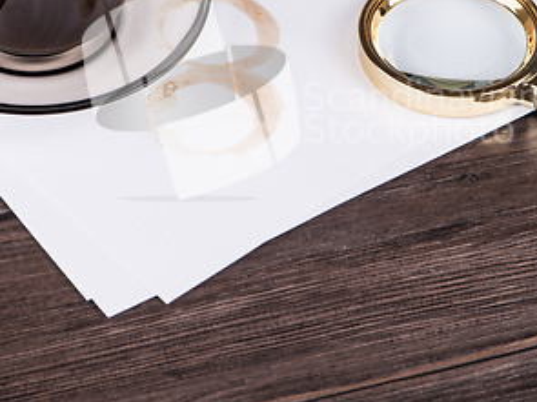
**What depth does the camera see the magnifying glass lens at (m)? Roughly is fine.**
Somewhere near 0.75 m.

